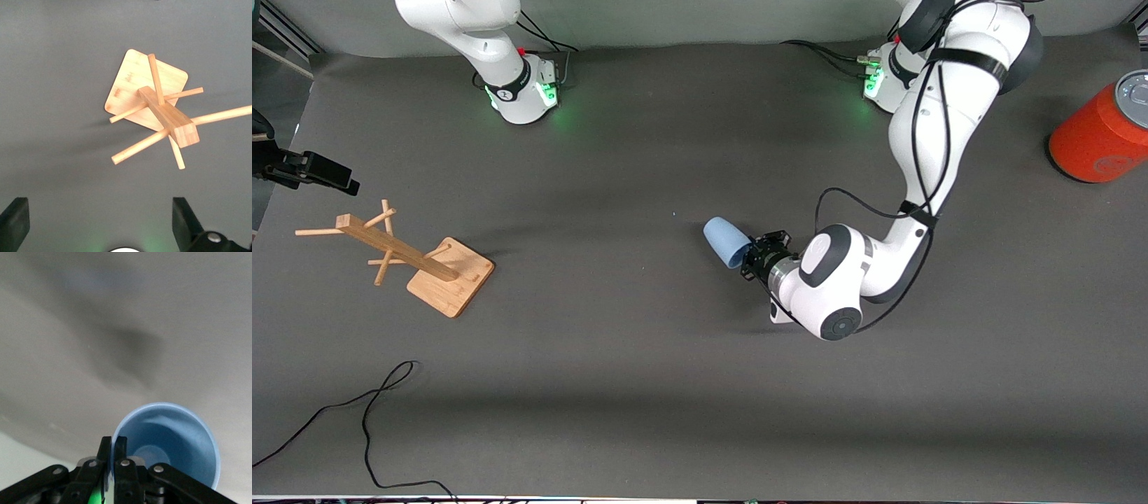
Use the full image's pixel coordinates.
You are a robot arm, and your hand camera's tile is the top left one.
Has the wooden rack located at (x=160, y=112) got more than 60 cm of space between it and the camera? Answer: No.
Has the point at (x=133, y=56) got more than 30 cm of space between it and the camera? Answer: Yes.
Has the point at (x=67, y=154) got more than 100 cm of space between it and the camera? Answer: No.
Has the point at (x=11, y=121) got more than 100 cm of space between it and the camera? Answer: No.
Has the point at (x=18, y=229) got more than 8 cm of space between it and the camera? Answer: Yes.
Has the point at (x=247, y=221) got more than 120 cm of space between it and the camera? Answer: No.
